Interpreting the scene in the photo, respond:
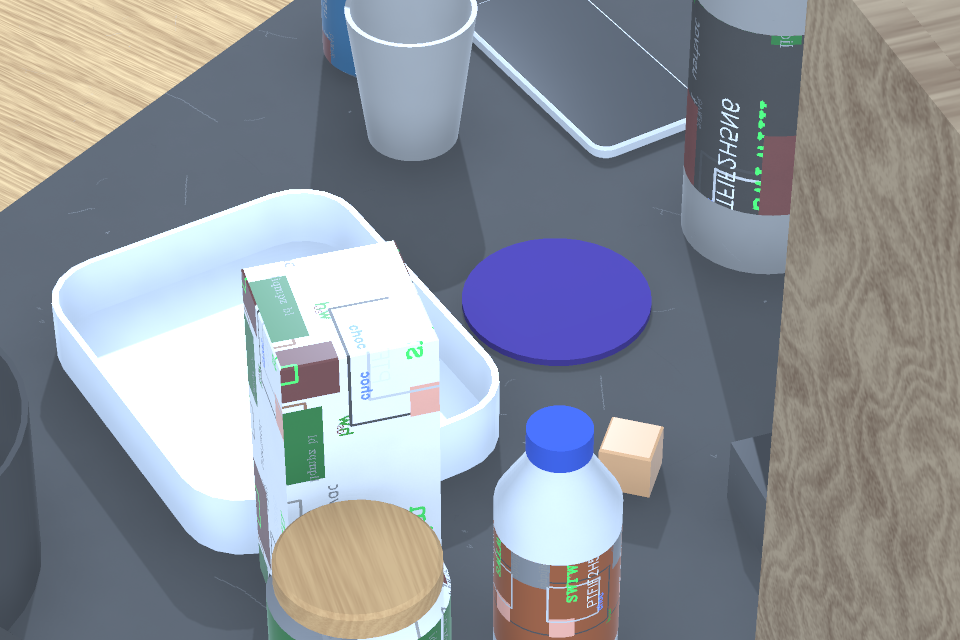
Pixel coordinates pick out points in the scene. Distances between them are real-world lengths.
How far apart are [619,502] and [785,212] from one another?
301mm

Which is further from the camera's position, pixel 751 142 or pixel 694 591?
pixel 751 142

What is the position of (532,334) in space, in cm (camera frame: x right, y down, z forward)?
(2.7, 0.8, 163.2)

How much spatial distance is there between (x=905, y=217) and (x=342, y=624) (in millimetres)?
467

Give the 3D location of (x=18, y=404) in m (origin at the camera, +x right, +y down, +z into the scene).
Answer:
(-0.217, 0.040, 1.477)

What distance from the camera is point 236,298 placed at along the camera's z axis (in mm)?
1656

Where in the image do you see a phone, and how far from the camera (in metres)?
(583,72), 1.801 metres

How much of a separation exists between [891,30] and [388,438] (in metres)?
0.499

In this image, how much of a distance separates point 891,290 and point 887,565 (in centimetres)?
10.4

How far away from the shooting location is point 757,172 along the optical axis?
5.356ft

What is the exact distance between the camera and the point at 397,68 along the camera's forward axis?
170.0 cm

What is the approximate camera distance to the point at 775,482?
1.097 metres

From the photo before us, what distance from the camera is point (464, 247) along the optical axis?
1693 mm

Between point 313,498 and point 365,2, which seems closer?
point 313,498

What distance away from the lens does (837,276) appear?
0.999m

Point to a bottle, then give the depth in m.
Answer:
(557, 536), 1.383 m

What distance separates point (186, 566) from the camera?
4.949 feet

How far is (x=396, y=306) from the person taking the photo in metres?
1.366

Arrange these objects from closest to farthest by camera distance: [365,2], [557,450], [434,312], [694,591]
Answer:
1. [557,450]
2. [694,591]
3. [434,312]
4. [365,2]
